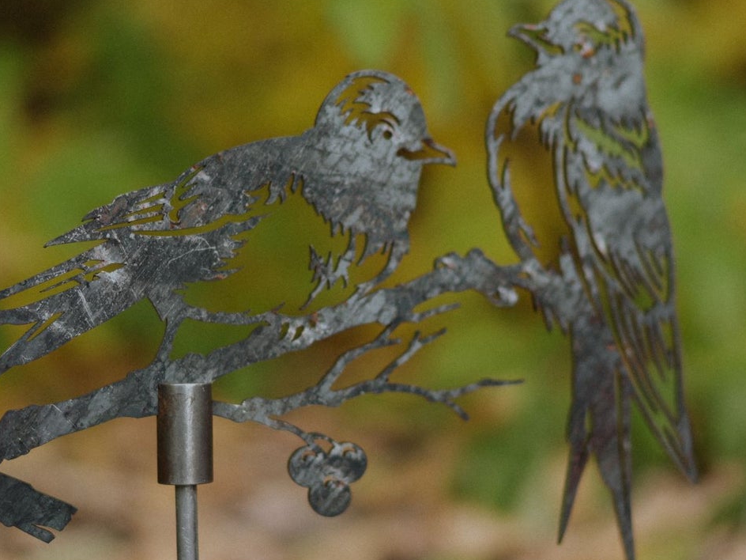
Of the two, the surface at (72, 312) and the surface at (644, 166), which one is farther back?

surface at (644, 166)

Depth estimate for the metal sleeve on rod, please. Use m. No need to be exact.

0.50

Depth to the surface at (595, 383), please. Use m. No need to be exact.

0.57

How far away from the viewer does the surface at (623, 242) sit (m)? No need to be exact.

0.57

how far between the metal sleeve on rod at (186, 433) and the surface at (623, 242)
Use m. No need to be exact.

0.19

